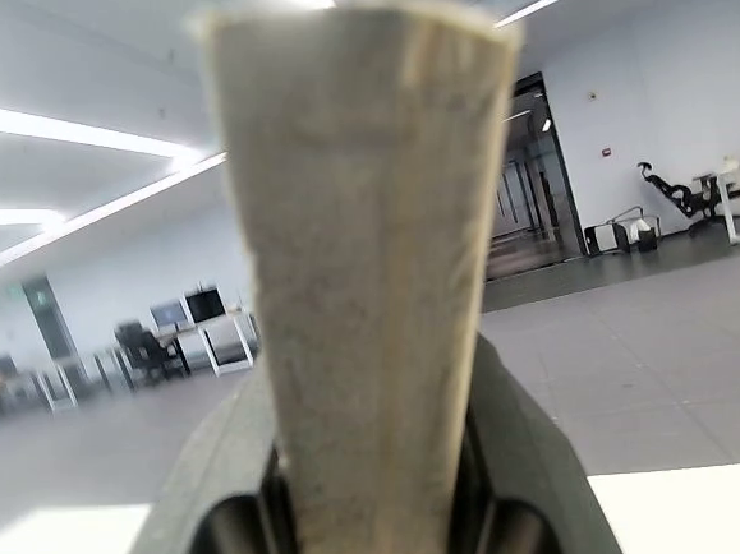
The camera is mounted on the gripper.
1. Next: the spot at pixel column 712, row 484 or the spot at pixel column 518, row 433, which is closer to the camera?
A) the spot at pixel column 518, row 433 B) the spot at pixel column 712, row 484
A
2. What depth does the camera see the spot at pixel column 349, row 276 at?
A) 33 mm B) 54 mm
B
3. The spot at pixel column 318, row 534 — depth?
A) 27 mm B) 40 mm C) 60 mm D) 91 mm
C
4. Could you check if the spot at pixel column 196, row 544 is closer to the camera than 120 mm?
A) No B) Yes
B
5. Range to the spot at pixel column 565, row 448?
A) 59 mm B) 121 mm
A
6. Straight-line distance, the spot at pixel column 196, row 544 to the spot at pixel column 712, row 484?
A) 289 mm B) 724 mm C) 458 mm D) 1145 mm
C
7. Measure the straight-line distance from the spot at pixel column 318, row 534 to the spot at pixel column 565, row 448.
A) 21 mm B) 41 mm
B
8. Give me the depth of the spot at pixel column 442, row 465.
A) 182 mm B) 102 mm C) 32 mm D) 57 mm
D
